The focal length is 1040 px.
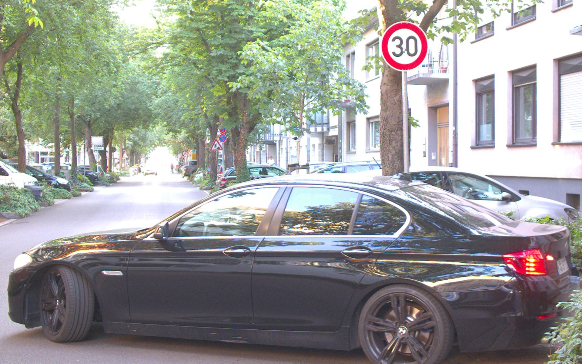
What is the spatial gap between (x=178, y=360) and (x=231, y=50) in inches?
1135

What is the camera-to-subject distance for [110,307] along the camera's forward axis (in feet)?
28.5

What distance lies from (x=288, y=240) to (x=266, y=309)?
1.78ft

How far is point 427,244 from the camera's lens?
7447mm

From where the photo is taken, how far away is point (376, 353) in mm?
7553

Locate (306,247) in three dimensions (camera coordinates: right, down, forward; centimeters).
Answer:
(14, 52, 785)

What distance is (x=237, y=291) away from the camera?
26.2 feet

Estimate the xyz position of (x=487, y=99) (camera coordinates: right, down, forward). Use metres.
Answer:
(5.69, -2.25, 29.85)

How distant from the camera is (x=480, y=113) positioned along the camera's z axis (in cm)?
3005

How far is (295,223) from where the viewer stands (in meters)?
7.88

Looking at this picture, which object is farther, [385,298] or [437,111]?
[437,111]

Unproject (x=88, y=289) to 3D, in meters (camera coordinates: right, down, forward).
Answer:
(-1.65, 0.91, 8.54)

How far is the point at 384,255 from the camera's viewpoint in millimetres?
7534

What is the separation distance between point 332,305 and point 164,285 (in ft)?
4.67

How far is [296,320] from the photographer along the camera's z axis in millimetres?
7802

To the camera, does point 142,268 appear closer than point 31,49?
Yes

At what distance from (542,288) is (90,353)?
11.8 ft

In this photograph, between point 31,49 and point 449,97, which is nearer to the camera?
point 449,97

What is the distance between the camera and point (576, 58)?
75.7ft

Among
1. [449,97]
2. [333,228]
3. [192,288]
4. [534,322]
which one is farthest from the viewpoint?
[449,97]

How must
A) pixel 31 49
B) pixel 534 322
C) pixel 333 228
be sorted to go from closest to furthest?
pixel 534 322 → pixel 333 228 → pixel 31 49

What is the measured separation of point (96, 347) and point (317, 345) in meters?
2.02

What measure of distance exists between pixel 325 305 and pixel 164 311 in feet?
4.63
